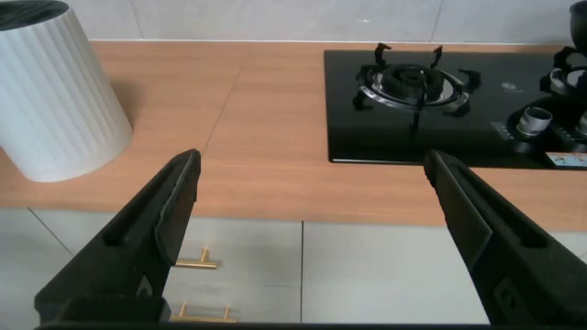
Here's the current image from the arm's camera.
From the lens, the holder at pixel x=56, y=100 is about 358 mm away.
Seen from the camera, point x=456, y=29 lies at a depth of 800 mm.
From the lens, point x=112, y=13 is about 815 mm away.
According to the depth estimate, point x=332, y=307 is 649 mm from the camera.
